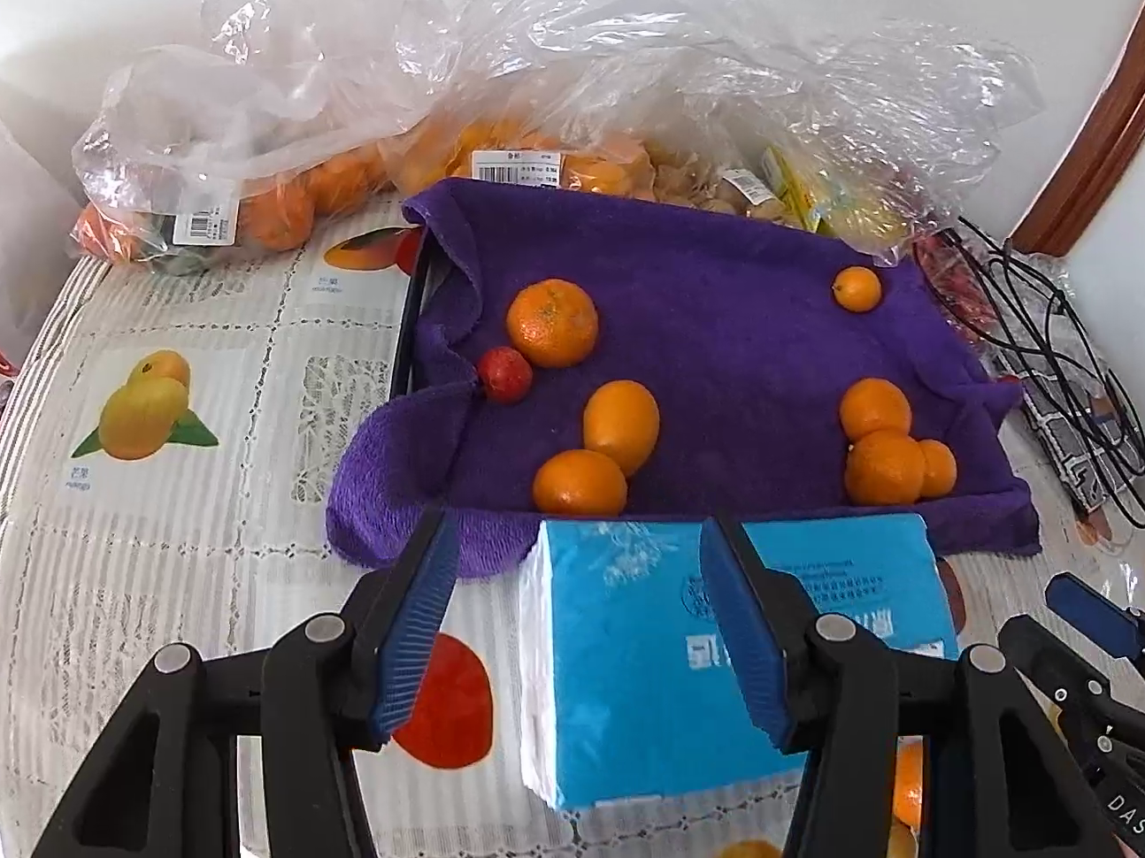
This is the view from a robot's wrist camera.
Query: I'm trying to tell which is farther from the camera, the blue tissue pack or the purple towel.
Result: the purple towel
Query: How wide does the small red fruit measure?
Result: about 0.9 in
Query: Where along the depth axis is the small red fruit, counting from the camera?
Result: about 9.2 in
